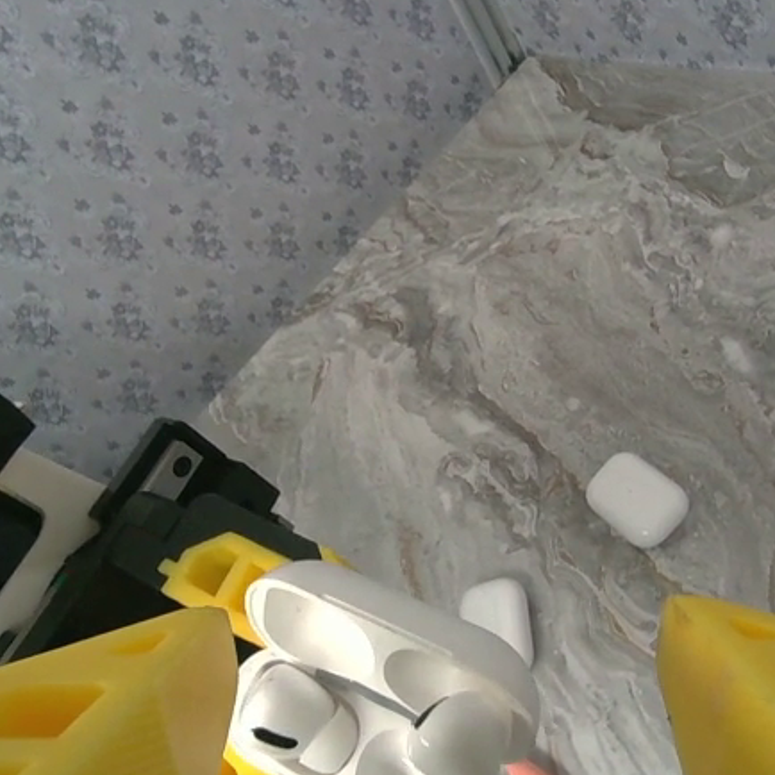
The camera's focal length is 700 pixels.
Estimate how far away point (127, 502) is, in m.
0.180
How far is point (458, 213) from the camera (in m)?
0.704
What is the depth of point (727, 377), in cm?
45.5
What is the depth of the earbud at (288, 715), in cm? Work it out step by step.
Real span: about 2.2 cm
Edges: (246, 694), (353, 747)
Apparent span = sqrt((353 - 246)^2 + (747 - 694)^2) = 119 px
Depth = focal length * real span / apparent span = 700 * 2.2 / 119 = 12.9 cm
